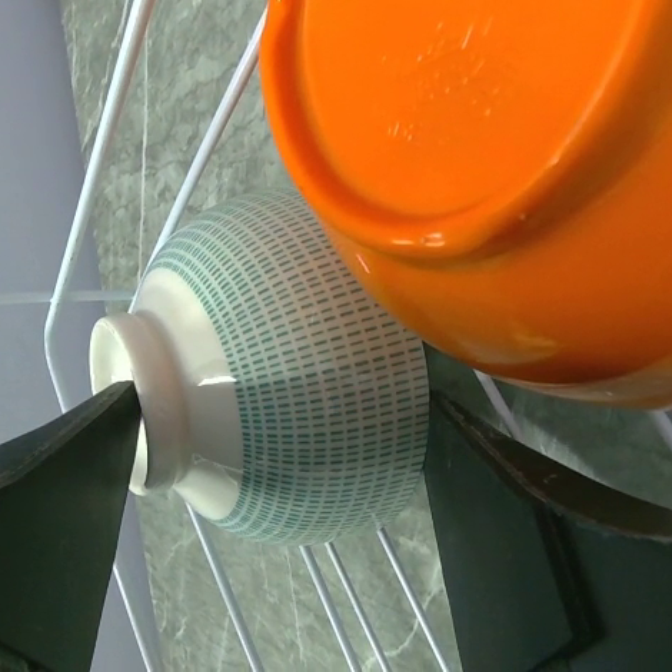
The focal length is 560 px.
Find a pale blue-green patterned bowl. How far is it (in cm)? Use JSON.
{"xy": [293, 372], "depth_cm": 12.2}
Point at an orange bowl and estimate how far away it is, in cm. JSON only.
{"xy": [522, 172], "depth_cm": 5.4}
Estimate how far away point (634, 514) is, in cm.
6.9
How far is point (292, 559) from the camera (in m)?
0.255
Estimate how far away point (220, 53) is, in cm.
22.2
